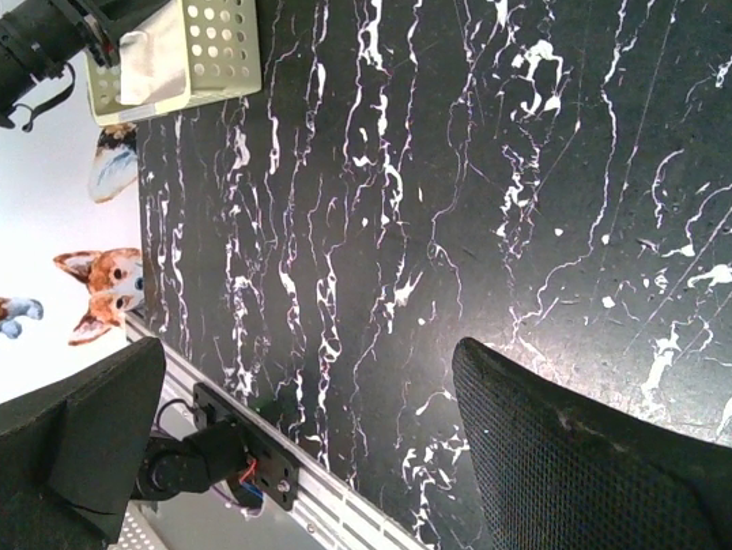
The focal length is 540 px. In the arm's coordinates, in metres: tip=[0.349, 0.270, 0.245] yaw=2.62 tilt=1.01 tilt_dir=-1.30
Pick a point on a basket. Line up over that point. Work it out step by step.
Basket: pixel (215, 14)
Going straight down, the gripper lands at: (616, 253)
Gap right in the picture ≈ -0.304 m
Gap up in the picture ≈ 0.164 m
Picture right, in the arm's axes = (cos(yaw), sin(yaw)) = (cos(2.62), sin(2.62)) = (-0.867, 0.498)
Picture up, in the arm's axes = (-sin(yaw), cos(yaw)) = (-0.498, -0.867)
Move = gap right * picture right + gap up * picture up = -0.304 * (-0.867, 0.498) + 0.164 * (-0.498, -0.867) = (0.182, -0.294) m
New position = tip + move = (0.349, 0.270) + (0.182, -0.294) = (0.531, -0.024) m
Distance to move = sqrt(0.182^2 + (-0.294)^2) = 0.346 m
Lined up to begin with (within 0.02 m)? 0.346 >= 0.02, so no
